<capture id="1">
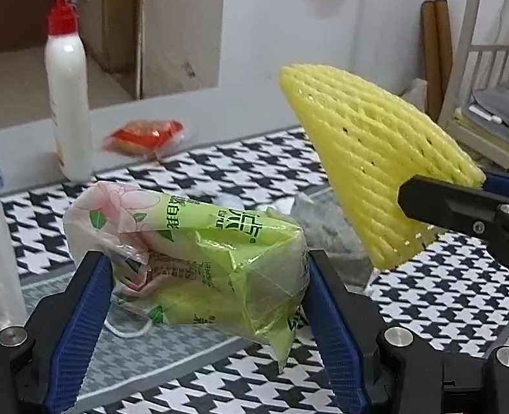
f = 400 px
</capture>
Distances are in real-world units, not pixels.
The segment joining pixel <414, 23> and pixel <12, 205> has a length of 229 cm.
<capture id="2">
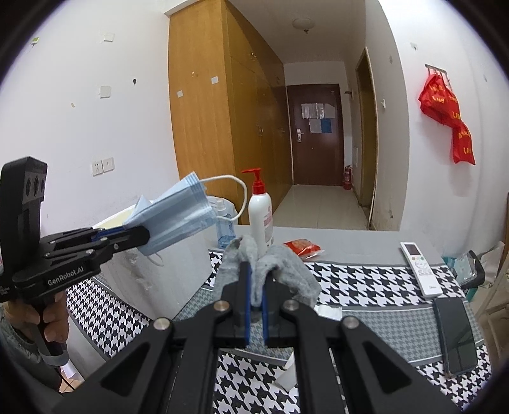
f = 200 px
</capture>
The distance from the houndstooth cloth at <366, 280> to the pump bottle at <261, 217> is 25 cm.
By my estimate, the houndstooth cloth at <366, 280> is 32 cm from the camera.
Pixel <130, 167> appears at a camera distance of 117 cm.
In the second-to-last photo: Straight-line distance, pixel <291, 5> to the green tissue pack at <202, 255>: 160 cm.
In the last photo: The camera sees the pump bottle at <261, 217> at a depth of 40 cm.
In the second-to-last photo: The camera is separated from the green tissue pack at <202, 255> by 11 cm.
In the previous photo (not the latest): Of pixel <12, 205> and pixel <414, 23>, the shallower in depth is pixel <12, 205>.
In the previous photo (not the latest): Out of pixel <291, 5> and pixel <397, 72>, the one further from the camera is pixel <397, 72>.
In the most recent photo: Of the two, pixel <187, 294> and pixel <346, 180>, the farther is pixel <346, 180>.
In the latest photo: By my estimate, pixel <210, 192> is 165 cm from the camera.
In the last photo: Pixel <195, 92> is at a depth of 131 cm.
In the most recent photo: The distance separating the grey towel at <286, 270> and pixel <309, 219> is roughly 233 cm.
